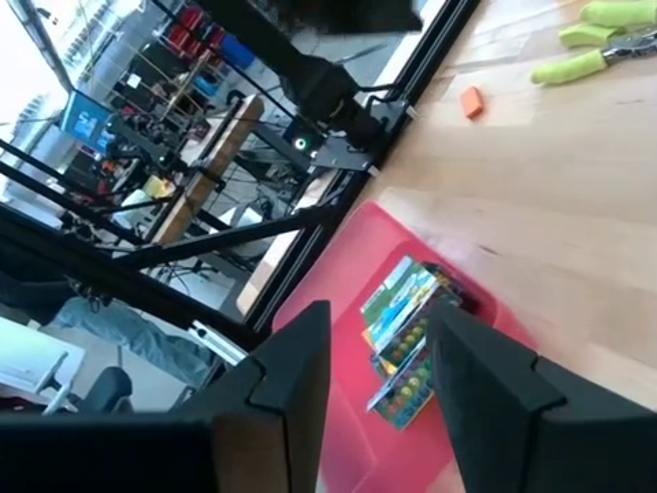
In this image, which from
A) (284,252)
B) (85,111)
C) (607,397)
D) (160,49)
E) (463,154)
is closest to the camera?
(607,397)

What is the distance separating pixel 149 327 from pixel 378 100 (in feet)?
5.761

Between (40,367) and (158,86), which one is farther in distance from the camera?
(158,86)

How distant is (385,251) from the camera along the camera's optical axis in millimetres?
516

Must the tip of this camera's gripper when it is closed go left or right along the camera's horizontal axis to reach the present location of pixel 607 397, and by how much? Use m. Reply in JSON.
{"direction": "right", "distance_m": 0.025}

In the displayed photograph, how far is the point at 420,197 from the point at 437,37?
32.2 centimetres

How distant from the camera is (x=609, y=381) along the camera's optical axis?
27.5 centimetres

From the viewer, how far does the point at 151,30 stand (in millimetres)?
4528

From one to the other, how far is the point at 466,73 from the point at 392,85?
134 mm

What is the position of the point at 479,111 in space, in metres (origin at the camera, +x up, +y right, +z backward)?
(0.164, 0.185, -0.532)

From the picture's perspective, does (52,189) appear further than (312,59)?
Yes

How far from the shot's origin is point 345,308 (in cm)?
53.5

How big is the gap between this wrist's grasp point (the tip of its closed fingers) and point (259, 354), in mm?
42

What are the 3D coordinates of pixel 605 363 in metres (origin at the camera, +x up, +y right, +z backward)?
(-0.076, 0.181, -0.282)

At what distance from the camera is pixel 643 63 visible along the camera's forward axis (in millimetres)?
381

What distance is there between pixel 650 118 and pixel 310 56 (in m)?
0.408

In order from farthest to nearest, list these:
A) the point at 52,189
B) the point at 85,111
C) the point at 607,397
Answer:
the point at 85,111 > the point at 52,189 > the point at 607,397

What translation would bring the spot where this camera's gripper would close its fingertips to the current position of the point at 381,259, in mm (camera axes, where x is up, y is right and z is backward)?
(3, 49, -411)

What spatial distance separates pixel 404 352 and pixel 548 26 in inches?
17.57

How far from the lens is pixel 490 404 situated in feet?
0.232

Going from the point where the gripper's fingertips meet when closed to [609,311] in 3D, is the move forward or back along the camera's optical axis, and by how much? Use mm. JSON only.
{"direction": "forward", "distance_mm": 188}

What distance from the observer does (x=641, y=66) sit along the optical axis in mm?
380

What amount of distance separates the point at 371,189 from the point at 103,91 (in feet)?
15.655

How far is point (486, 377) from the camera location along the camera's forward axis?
2.81 inches

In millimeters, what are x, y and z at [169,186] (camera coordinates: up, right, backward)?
(271, -722, -2032)

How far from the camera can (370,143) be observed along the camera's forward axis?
66.8 cm
